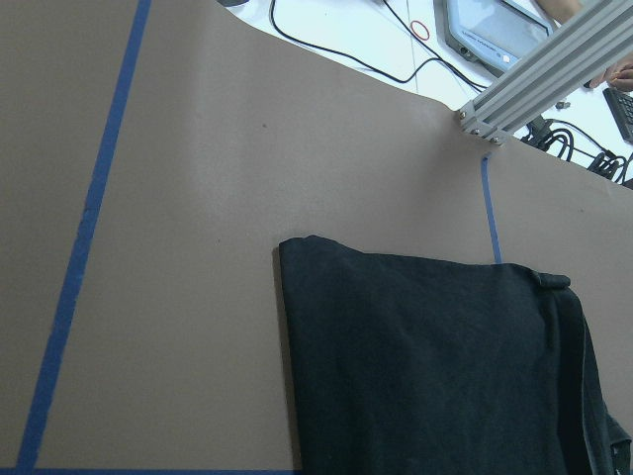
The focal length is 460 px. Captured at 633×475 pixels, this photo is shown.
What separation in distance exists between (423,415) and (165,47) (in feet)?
1.23

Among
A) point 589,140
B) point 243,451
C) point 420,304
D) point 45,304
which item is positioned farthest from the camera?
point 589,140

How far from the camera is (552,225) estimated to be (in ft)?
1.89

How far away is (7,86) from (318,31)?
1.516 ft

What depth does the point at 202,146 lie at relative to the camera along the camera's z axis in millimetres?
377

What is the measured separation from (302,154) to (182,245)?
14.8cm

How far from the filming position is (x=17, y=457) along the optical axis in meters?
0.25

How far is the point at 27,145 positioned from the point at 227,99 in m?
0.16

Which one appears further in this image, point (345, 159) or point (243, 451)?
point (345, 159)

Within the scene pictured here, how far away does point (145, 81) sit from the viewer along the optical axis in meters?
0.37

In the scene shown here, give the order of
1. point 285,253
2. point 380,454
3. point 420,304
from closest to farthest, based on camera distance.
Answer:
point 380,454 < point 285,253 < point 420,304

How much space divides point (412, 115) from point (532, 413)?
0.33 meters

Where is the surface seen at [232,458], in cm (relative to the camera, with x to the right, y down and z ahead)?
(-5.5, 14.2, 29.9)

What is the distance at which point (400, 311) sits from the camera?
1.305ft

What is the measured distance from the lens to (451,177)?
1.690 ft

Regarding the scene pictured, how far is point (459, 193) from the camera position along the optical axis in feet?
1.68

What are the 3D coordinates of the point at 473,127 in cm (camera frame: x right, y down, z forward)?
(18.6, -13.5, 55.0)

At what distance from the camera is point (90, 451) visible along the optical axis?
26.4cm

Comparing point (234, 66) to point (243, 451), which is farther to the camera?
point (234, 66)

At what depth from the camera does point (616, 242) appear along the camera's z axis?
2.070ft

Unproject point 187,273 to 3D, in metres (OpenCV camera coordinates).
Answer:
(-0.093, 0.024, 0.331)

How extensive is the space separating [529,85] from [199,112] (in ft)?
1.13
